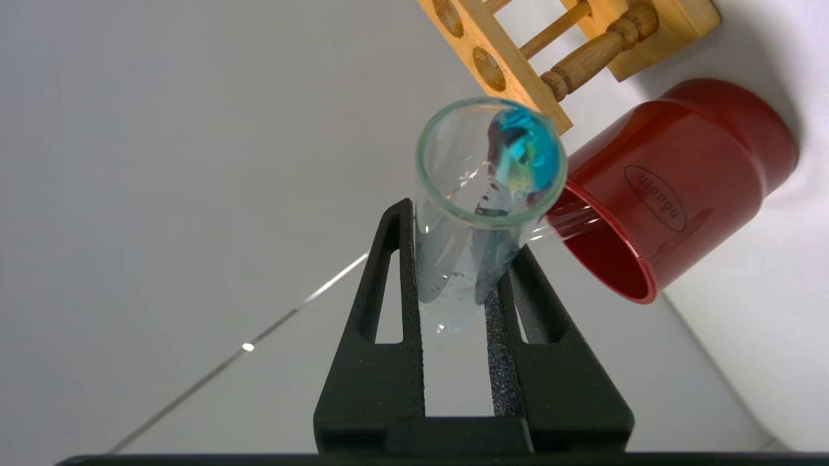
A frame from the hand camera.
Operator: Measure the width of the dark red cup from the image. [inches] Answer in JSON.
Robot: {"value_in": 2.9}
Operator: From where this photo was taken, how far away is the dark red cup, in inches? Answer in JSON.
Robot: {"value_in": 7.2}
